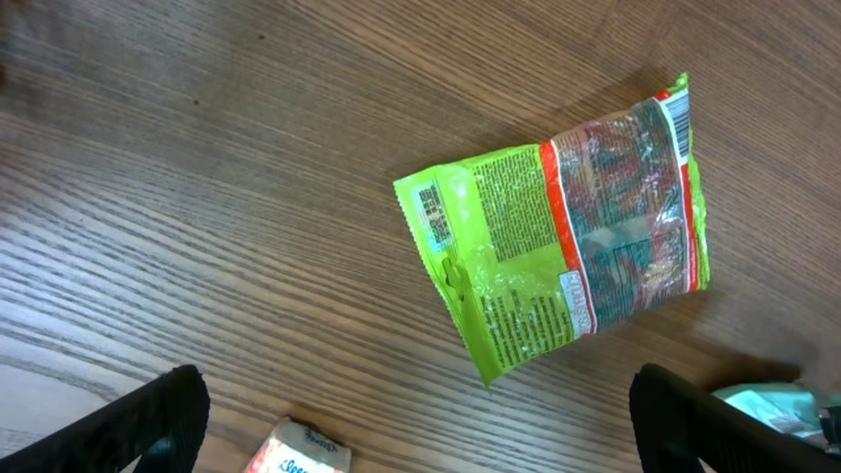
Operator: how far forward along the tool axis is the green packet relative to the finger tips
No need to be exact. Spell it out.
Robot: six inches
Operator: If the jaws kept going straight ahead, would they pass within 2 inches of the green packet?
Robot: no
